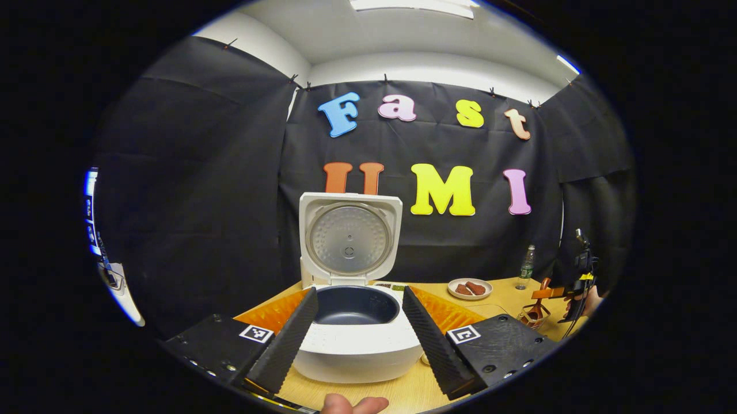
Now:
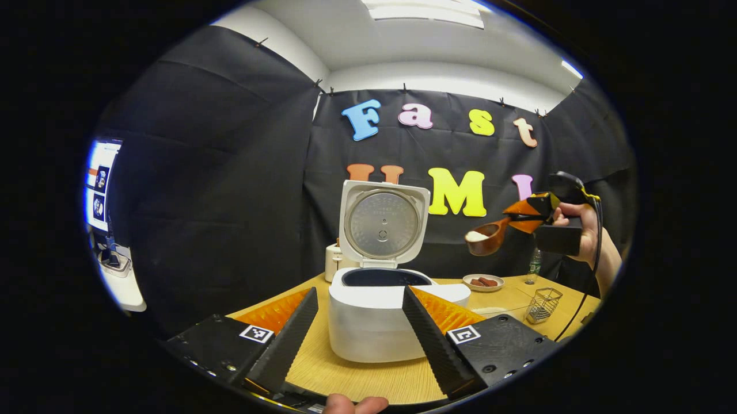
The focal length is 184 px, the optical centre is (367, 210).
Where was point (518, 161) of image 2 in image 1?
[510, 155]
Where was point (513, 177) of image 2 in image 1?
[505, 172]
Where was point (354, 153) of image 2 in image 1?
[332, 151]
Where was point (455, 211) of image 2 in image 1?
[440, 211]
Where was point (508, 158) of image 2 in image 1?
[499, 152]
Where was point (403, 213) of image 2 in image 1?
[371, 227]
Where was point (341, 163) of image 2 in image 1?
[318, 162]
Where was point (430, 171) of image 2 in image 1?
[414, 167]
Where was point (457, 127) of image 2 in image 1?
[443, 119]
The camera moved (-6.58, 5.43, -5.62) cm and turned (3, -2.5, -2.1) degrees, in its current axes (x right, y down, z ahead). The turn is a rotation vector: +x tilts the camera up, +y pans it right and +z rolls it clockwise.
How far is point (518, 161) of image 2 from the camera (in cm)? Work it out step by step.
Match in image 1: (510, 155)
Lens distortion: too large to triangulate
Depth: about 82.0 cm
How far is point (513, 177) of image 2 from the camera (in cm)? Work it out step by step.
Match in image 1: (505, 172)
Lens distortion: too large to triangulate
Depth: about 81.2 cm
